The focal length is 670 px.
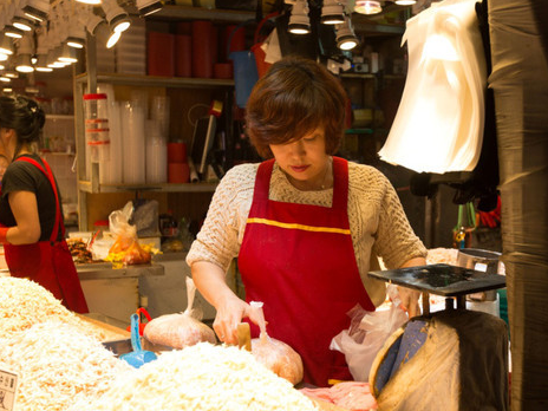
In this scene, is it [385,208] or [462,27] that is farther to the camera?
[385,208]

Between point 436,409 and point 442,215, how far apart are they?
4883mm

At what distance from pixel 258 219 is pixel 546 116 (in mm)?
1311

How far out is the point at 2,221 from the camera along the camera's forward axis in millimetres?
3599

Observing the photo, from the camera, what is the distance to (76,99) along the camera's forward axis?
6.13 m

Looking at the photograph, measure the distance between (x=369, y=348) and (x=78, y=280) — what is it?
2.46m

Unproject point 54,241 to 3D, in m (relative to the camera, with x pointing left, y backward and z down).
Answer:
(1.15, -3.62, 0.19)

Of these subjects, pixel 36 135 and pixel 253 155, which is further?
pixel 253 155

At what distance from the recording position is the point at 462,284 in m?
1.26

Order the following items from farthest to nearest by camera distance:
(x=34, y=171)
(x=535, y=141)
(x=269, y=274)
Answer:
(x=34, y=171)
(x=269, y=274)
(x=535, y=141)

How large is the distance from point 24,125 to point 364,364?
8.56 feet

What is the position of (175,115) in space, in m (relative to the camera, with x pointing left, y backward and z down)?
(0.86, -5.98, -0.79)

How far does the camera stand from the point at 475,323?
4.15 feet

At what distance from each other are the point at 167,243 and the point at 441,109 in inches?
182

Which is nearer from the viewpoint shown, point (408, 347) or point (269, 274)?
point (408, 347)

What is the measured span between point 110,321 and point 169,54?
3.48 metres

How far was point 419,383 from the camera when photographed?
1295 mm

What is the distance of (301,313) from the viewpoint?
6.98 ft

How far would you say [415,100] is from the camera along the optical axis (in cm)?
117

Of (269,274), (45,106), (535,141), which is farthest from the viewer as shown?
(45,106)

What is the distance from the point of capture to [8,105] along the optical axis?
11.9ft

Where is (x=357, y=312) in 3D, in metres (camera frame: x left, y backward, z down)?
(-0.22, -1.79, 0.29)

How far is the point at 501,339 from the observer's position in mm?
1286
